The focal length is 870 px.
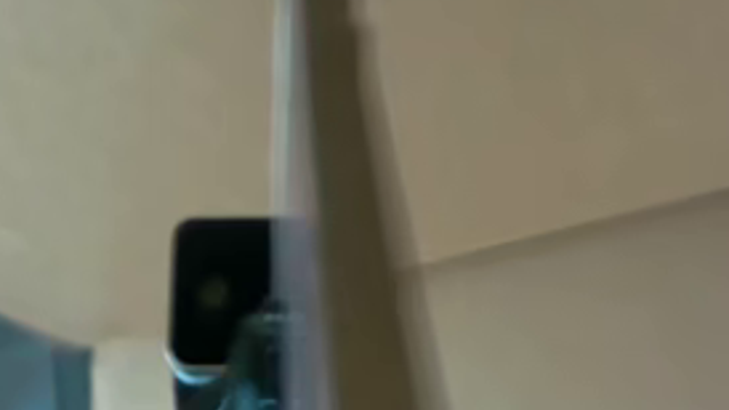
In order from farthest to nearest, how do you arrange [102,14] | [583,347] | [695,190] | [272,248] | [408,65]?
[583,347], [695,190], [408,65], [102,14], [272,248]

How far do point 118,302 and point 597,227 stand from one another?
520mm

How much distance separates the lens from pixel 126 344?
920 millimetres

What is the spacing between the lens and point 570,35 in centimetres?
56.4

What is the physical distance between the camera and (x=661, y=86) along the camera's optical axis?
648mm

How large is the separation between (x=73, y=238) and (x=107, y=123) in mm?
180

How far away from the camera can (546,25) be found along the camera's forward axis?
54.6 cm

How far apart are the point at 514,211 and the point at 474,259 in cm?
17.3

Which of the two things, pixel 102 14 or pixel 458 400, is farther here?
pixel 458 400

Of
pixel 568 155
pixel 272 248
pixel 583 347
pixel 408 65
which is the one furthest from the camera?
pixel 583 347

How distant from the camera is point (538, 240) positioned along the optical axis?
0.978m

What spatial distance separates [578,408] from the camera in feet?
2.962

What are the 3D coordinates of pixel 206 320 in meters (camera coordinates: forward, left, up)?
(0.225, 0.042, -0.030)

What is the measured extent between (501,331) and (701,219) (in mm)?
247

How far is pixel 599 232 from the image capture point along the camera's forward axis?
972 mm

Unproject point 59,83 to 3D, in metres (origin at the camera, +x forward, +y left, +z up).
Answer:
(0.508, 0.184, 0.073)

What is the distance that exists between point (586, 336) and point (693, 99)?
334mm

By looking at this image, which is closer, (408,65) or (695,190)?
(408,65)

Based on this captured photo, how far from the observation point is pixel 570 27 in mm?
555

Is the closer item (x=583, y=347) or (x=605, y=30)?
(x=605, y=30)

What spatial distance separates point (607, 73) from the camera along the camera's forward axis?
0.617 m

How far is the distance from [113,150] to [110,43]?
0.399 ft

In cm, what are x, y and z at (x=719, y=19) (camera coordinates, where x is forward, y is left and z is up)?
(58.0, -23.1, 12.1)
